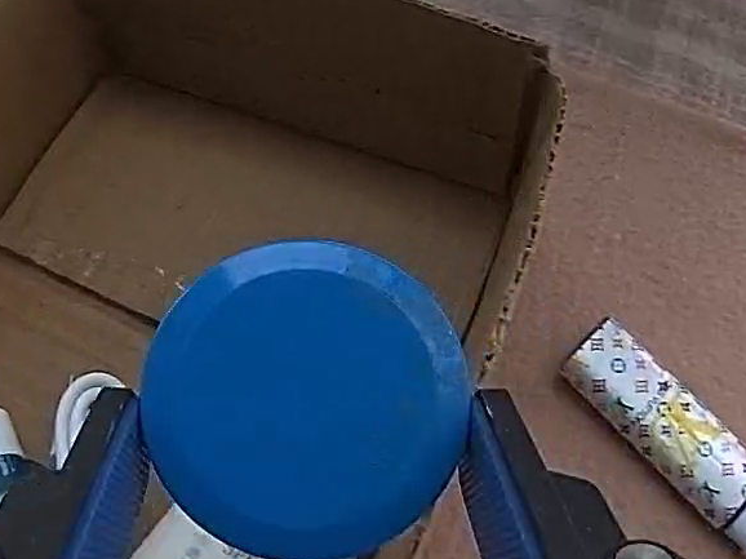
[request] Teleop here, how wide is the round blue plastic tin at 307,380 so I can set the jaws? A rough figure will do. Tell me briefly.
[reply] About 5 cm, judging by the image.
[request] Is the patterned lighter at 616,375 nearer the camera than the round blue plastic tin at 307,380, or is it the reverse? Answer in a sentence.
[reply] The round blue plastic tin sits closer.
